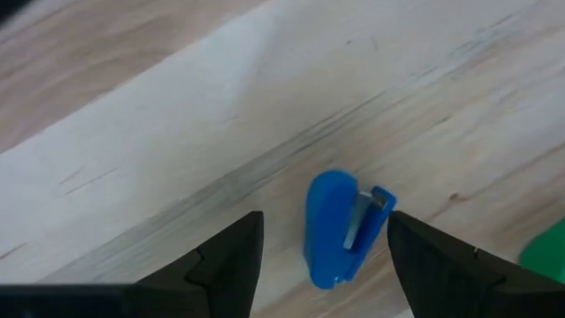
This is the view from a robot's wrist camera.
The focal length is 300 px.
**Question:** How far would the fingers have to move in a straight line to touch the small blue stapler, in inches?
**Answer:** 0.2 inches

